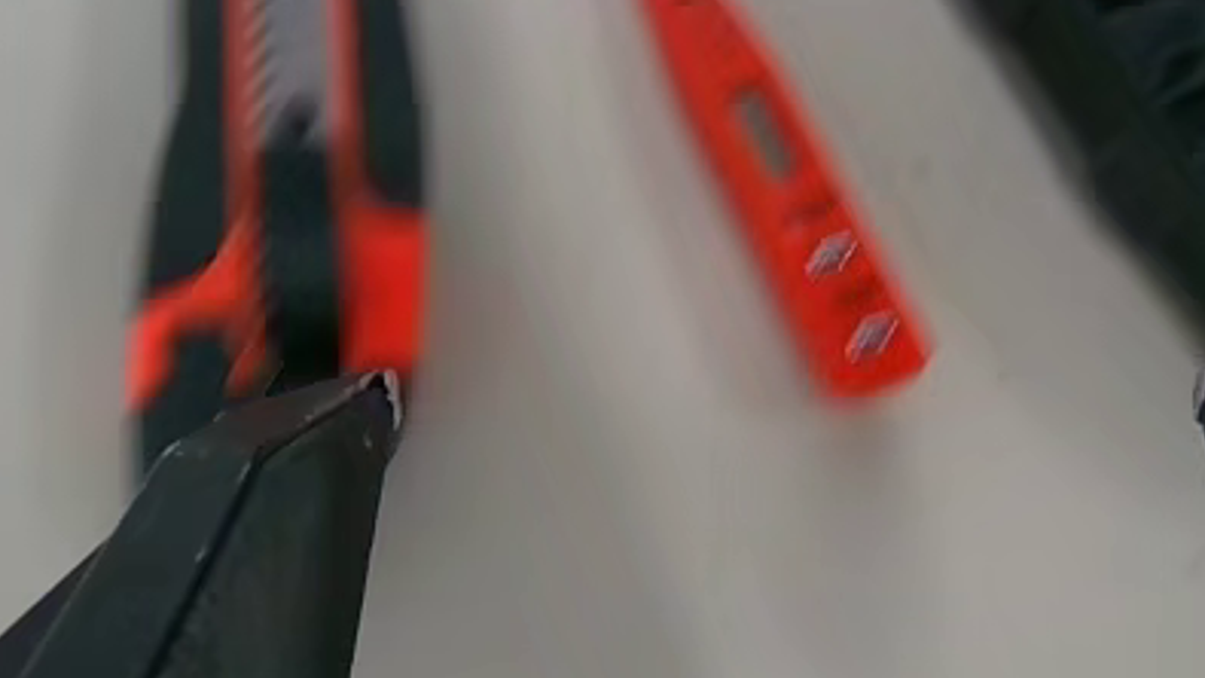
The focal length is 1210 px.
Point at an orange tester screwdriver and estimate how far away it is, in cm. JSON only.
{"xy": [858, 331], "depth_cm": 17.9}
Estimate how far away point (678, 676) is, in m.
0.17
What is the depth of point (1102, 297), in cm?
20.5
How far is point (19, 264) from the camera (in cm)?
17.1
